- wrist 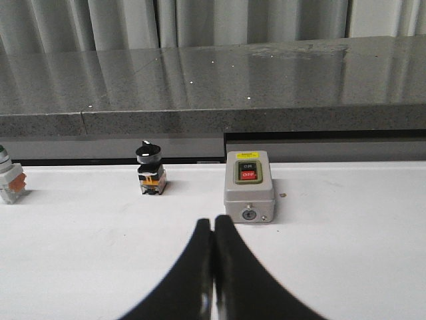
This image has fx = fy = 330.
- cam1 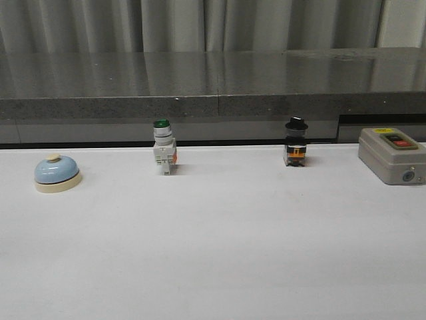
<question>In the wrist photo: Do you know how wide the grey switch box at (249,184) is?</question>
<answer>About 0.057 meters</answer>
